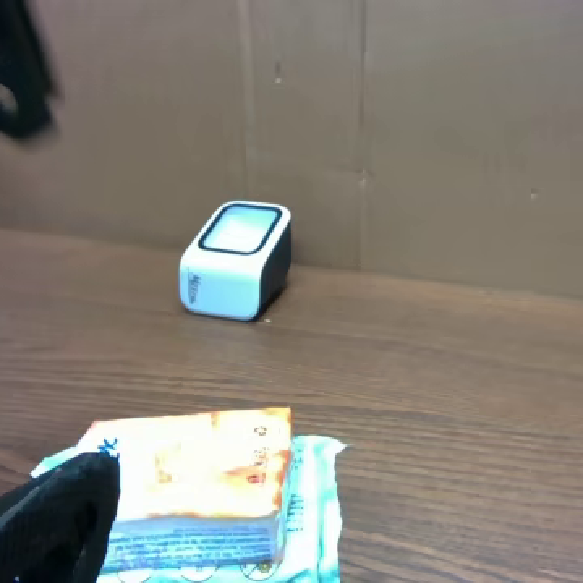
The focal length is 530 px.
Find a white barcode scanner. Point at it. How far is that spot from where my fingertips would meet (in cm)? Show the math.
Where the fingertips would meet: at (370, 482), depth ≈ 9.5 cm
White barcode scanner: at (235, 258), depth ≈ 52.2 cm
Ahead = object depth - fingertip depth = 52.2 - 9.5 = 42.7 cm
Right of the fingertips ≈ -13.5 cm
Down from the fingertips ≈ -6.6 cm
Total distance = sqrt(ahead^2 + right^2 + down^2) = sqrt(42.7^2 + (-13.5)^2 + (-6.6)^2) = 45.3 cm
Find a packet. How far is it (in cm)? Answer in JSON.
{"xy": [208, 483], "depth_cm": 16.4}
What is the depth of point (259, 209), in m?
0.578
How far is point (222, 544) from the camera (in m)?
0.159
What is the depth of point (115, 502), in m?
0.096
